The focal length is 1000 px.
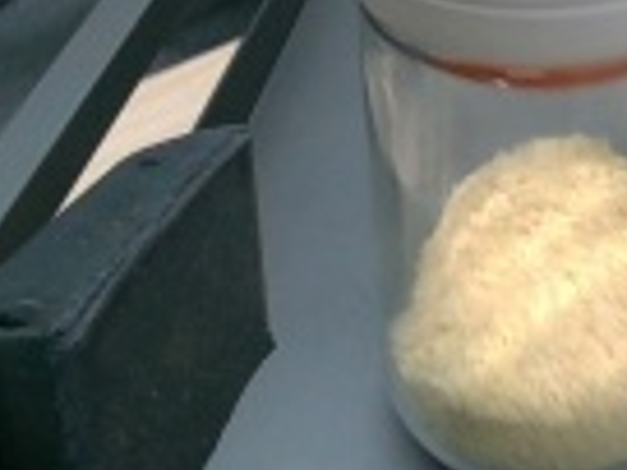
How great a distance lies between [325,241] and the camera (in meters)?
0.25

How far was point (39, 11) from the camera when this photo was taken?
6.603ft

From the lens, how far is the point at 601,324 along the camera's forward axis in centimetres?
15.1

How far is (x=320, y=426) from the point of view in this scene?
21.1cm

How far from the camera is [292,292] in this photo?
0.24m

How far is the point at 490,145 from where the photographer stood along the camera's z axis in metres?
0.14

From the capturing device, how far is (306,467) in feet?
0.67
